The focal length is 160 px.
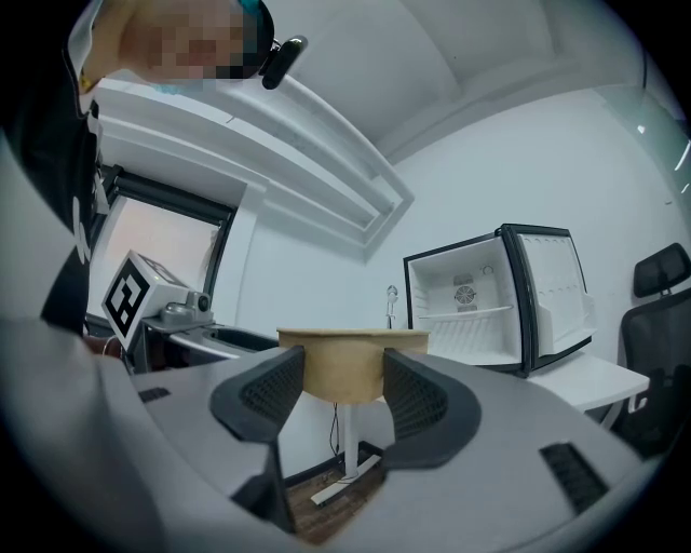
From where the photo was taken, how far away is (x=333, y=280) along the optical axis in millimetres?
1123

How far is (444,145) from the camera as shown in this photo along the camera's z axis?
3.408 ft

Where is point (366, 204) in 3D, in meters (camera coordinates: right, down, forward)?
(0.176, -0.616, 1.418)

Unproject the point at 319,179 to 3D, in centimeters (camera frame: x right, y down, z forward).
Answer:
(-20.1, -66.1, 106.7)

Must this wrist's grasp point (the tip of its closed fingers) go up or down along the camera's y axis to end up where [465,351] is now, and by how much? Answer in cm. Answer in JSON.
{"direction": "down", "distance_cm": 30.3}

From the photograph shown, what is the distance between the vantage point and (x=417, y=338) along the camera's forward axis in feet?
0.35

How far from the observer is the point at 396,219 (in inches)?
49.38

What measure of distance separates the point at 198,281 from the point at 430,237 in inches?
56.88

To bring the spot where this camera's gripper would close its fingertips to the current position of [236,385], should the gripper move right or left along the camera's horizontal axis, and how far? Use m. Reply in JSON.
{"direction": "left", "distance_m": 0.032}

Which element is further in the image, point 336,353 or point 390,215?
point 390,215

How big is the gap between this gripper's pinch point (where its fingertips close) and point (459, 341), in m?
0.78

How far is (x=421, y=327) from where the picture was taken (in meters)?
0.65

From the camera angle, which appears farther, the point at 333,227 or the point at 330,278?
the point at 333,227

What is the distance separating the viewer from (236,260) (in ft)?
2.19

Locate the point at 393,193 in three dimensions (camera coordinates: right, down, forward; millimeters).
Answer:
(411, -695, 1338)

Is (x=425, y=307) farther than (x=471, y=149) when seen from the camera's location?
No

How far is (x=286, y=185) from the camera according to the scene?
3.302ft

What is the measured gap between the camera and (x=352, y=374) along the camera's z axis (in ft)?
0.30

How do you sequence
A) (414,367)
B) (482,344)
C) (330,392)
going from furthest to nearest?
(482,344)
(330,392)
(414,367)

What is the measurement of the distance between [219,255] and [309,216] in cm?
62.9

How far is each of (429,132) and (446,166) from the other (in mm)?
578

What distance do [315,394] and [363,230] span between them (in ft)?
4.88

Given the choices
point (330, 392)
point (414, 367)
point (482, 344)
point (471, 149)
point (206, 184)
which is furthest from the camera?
point (471, 149)

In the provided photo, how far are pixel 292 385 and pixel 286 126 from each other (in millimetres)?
1031

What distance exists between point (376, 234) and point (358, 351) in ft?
4.49

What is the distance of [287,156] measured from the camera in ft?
2.94

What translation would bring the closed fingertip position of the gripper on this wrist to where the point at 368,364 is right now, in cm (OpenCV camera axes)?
(2.0, 0.5, -1.3)
